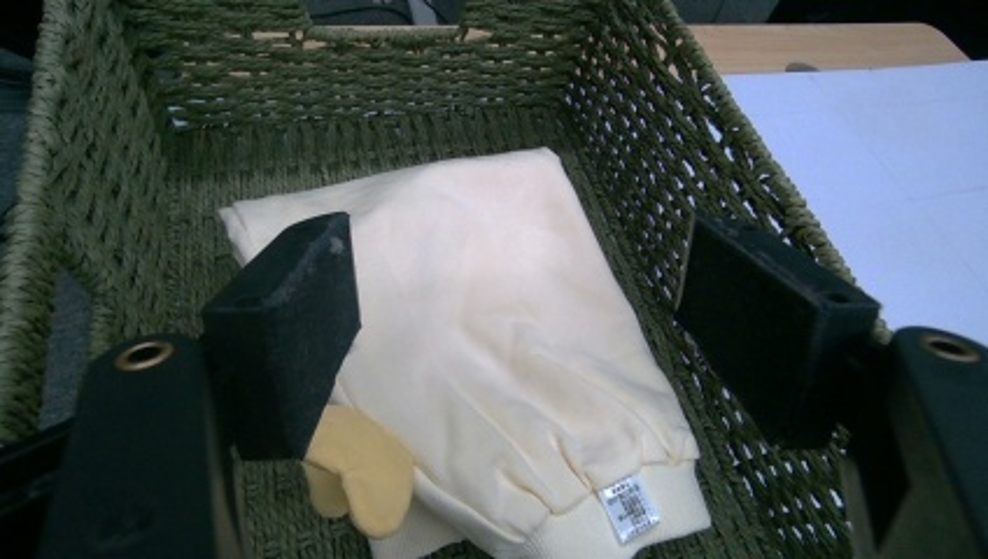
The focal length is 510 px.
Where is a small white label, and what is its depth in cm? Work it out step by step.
Location: (630, 508)
Edges: (618, 482), (640, 531)
Size in pixels = sqrt((640 - 618)**2 + (531 - 482)**2) = 54 px
Actual size ~ 2.0 cm
Distance from the camera = focal length * actual size / size in pixels = 510 * 2.0 / 54 = 18.9 cm
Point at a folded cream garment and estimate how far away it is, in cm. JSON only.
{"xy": [513, 338], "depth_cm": 22.8}
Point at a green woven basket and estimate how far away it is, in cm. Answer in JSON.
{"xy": [106, 175], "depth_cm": 18.8}
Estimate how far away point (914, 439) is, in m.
0.060
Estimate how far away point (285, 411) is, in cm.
7.6
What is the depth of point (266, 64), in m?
0.270
